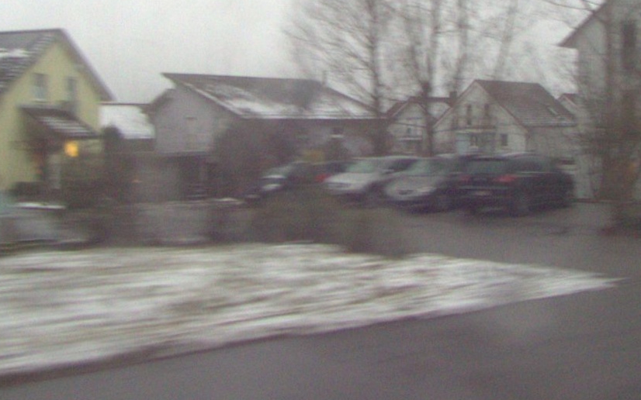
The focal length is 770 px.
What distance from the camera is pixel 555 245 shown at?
14.5 m

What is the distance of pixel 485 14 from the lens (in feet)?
94.5

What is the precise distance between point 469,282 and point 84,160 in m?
6.46

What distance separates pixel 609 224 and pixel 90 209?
38.4ft

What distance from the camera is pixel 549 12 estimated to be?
28517 millimetres

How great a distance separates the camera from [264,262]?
9.05m

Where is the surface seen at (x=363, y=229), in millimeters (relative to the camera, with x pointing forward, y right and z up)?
(11366, 634, -409)

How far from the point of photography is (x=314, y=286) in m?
8.45

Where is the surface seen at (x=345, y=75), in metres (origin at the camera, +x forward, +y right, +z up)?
(30.79, 1.00, 4.82)

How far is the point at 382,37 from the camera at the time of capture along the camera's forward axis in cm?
3137

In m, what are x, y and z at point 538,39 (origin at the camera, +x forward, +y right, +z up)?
(29.82, 8.41, 5.98)

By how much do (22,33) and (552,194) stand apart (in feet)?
90.3

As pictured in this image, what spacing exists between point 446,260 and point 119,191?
5742 mm

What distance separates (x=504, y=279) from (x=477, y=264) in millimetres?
1591

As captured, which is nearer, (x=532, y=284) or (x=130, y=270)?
(x=130, y=270)

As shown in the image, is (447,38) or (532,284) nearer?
(532,284)

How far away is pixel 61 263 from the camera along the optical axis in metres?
7.72

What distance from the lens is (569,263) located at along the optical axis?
38.1 ft

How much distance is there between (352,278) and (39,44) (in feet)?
104

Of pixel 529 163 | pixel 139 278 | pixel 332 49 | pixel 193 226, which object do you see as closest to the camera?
pixel 139 278

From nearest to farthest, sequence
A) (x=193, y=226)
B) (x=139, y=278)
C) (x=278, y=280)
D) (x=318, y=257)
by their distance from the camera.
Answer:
(x=139, y=278), (x=278, y=280), (x=318, y=257), (x=193, y=226)

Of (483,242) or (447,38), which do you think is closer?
(483,242)

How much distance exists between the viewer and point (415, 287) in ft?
29.0
